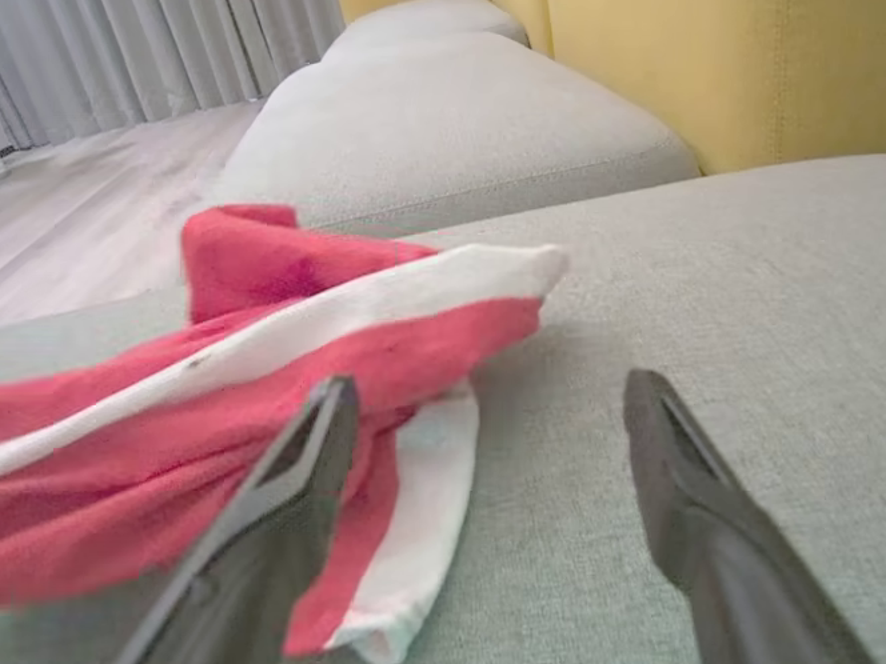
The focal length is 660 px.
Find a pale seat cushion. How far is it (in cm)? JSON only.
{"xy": [442, 132], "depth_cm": 73.1}
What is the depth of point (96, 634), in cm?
20.6
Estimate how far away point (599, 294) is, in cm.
32.8
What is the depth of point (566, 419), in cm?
25.3
